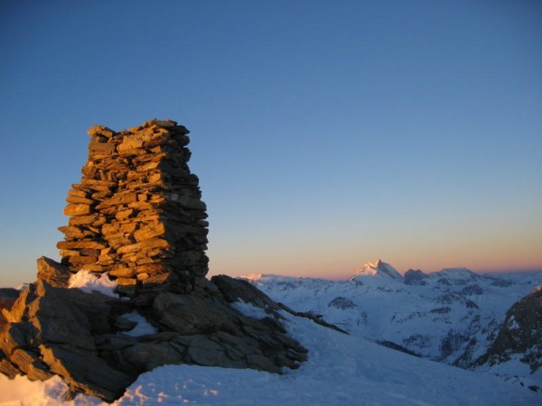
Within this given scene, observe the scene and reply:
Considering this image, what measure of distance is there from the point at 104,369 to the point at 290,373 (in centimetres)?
1001

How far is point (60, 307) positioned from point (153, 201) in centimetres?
919

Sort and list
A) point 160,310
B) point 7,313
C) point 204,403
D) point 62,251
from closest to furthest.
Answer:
point 204,403
point 7,313
point 160,310
point 62,251

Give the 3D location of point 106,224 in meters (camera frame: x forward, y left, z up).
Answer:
(26.92, 10.88, -1.40)

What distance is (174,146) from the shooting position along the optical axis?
28156mm

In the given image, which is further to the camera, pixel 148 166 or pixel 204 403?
pixel 148 166

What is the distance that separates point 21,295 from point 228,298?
14583 millimetres

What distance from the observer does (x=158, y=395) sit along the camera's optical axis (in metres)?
15.5

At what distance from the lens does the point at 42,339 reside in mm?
16406

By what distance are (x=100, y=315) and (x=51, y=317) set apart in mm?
3421

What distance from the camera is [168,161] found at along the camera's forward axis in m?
27.6

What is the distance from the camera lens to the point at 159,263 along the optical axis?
965 inches

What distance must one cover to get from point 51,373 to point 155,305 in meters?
7.55

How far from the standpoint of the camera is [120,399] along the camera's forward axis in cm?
1505

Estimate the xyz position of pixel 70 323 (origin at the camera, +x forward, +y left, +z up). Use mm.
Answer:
(17703, 8722, -5233)

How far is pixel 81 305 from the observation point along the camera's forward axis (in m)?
20.6

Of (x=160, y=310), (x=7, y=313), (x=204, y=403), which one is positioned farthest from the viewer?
(x=160, y=310)

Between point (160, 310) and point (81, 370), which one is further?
point (160, 310)

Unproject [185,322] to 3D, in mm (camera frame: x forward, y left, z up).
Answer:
(22078, 4620, -6477)

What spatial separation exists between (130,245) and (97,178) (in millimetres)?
6334

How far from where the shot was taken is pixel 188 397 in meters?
15.8

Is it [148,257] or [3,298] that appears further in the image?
[148,257]

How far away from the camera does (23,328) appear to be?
1670 cm
